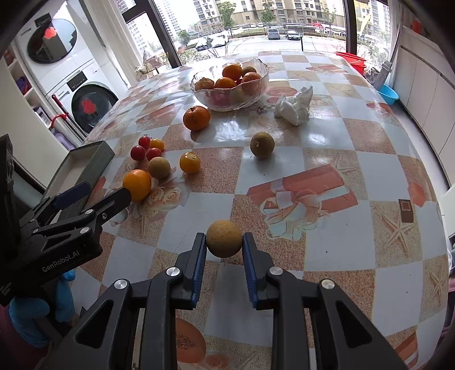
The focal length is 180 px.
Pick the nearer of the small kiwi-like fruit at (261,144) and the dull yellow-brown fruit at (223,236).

The dull yellow-brown fruit

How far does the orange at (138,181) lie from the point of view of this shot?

17.4 centimeters

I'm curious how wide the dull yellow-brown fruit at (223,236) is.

2.3 centimeters

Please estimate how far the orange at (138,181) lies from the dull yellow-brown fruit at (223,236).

12.0 centimeters

